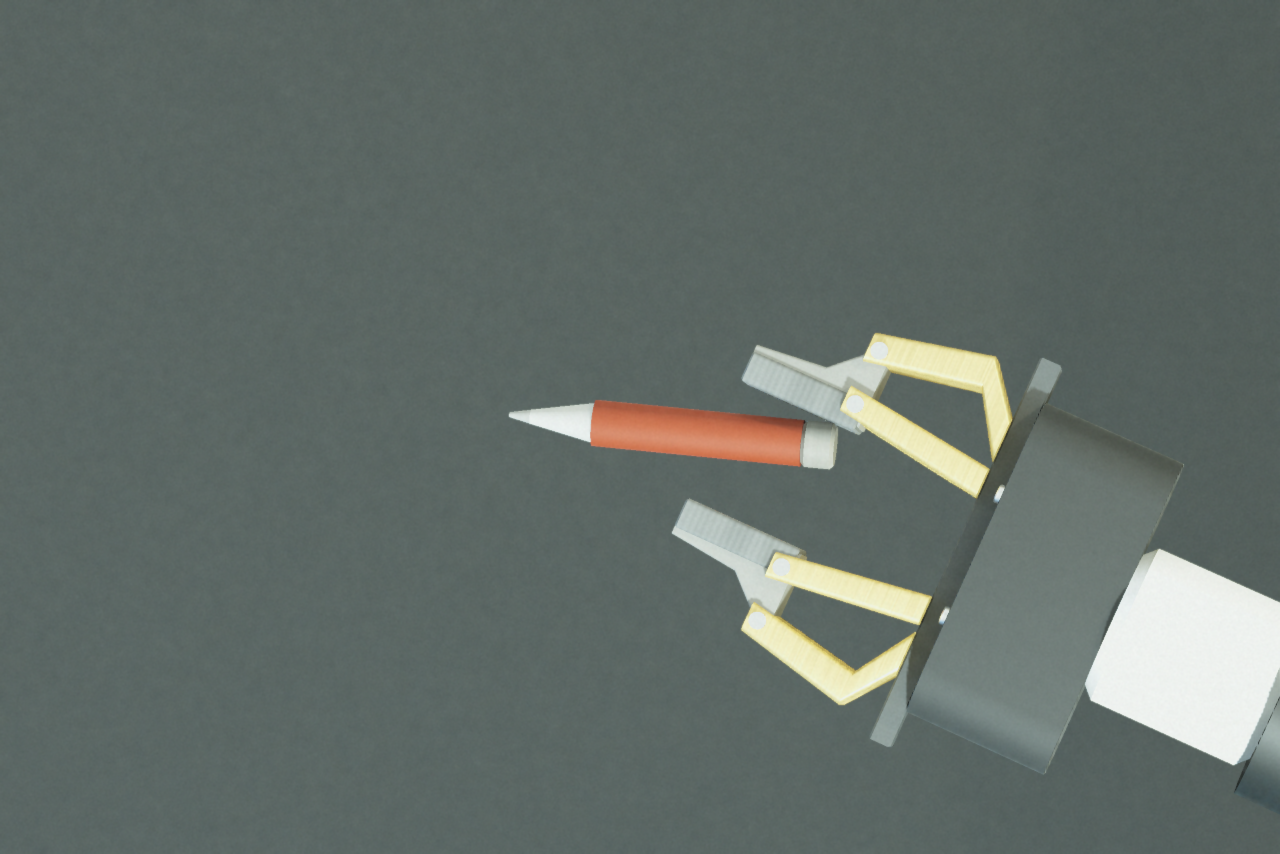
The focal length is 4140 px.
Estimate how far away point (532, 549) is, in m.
2.188
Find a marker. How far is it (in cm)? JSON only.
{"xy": [693, 432], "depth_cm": 107.2}
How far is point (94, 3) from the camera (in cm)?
219.3
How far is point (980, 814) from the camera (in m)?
2.185
